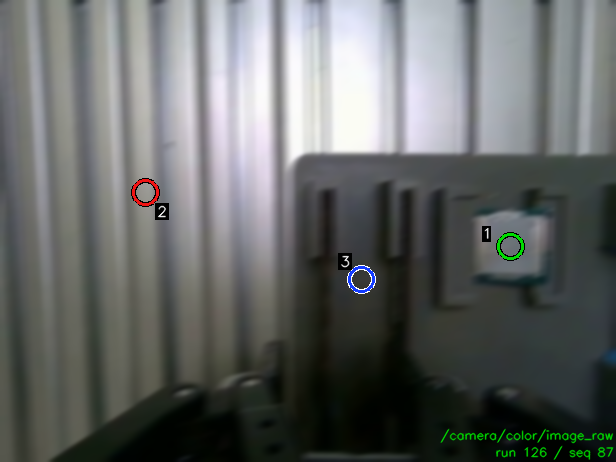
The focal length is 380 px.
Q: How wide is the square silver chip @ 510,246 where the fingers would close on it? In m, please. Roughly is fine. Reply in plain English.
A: roughly 0.03 metres
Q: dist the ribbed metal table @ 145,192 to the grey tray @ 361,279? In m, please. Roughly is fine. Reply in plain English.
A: It's about 0.12 metres.
